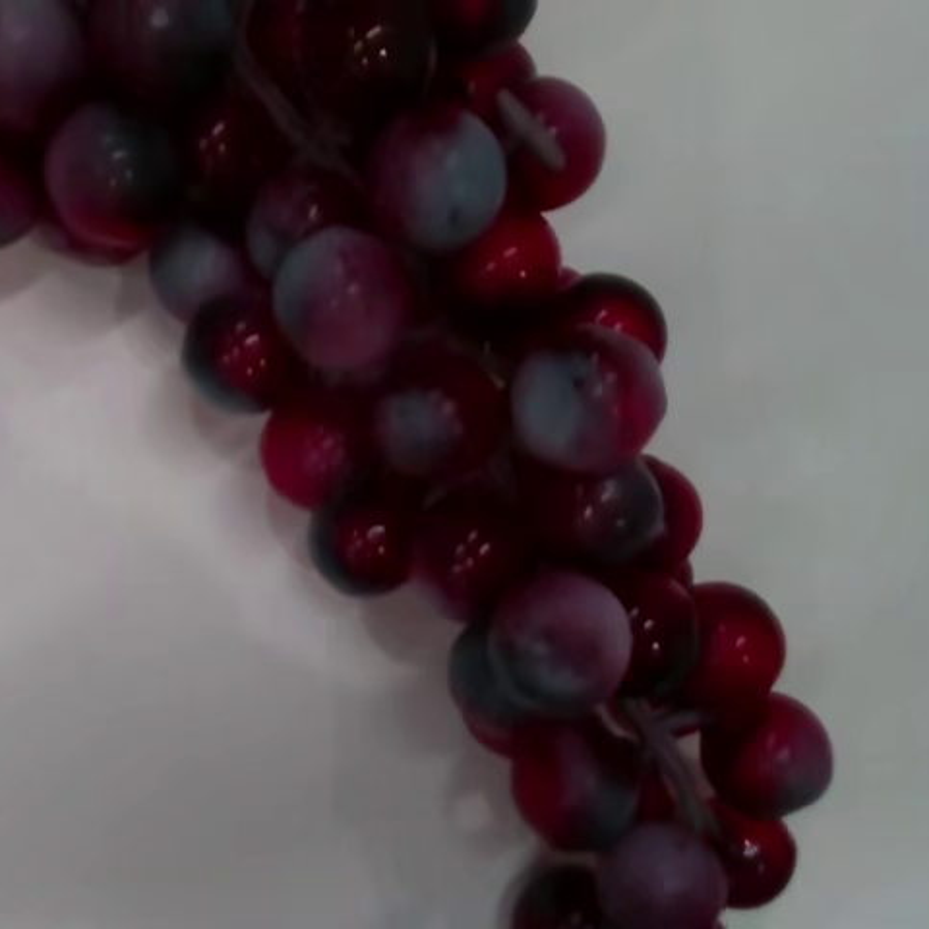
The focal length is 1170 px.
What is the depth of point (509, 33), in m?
0.167
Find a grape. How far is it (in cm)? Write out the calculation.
Pixel: (438, 163)
Opposite edges: (400, 234), (477, 119)
Size in pixels = √((477 − 400)² + (234 − 119)²) = 138 px
True size ≈ 1.7 cm
Distance = focal length × true size / size in pixels = 1170 × 1.7 / 138 = 14.4 cm
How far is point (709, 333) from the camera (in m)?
0.207
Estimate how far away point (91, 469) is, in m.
0.181
